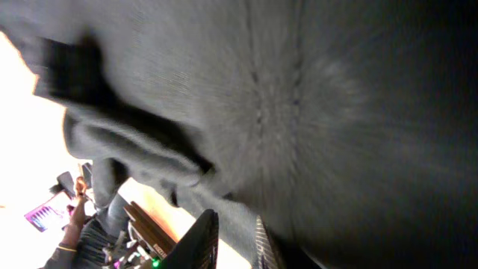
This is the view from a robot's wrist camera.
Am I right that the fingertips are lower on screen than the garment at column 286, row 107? yes
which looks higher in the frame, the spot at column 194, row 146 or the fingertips the spot at column 194, row 146
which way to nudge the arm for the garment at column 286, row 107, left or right right
